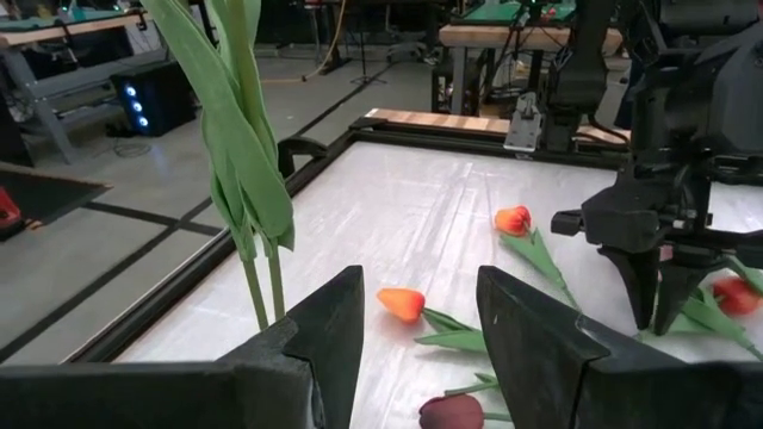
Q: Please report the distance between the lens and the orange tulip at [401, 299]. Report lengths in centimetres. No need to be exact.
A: 37 cm
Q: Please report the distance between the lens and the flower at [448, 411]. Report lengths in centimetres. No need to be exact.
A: 27 cm
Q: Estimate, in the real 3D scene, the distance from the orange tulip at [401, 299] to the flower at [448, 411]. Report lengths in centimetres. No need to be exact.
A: 11 cm
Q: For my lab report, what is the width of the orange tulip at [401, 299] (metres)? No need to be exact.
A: 0.04 m
